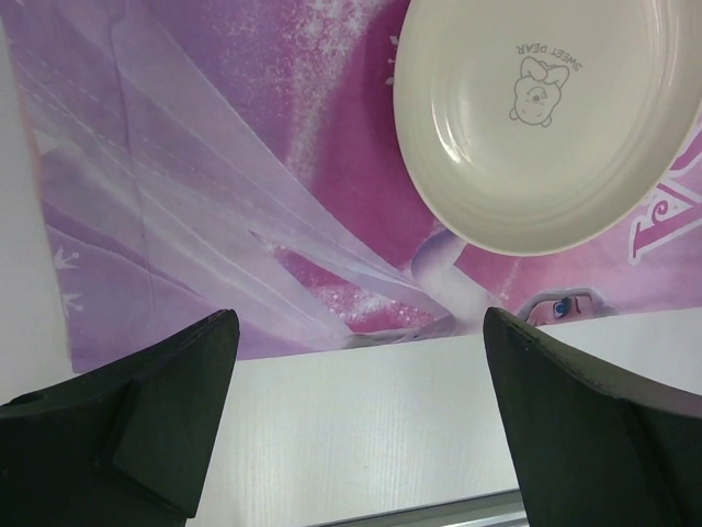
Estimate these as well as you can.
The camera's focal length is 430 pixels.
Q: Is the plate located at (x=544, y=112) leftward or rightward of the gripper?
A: To center on the plate located at (x=544, y=112), the arm must translate right.
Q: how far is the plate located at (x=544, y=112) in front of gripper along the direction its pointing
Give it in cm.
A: The forward distance from the fingertips along the gripper's pointing direction to the plate located at (x=544, y=112) is 15.7 cm.
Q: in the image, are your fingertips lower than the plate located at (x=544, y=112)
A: Yes.
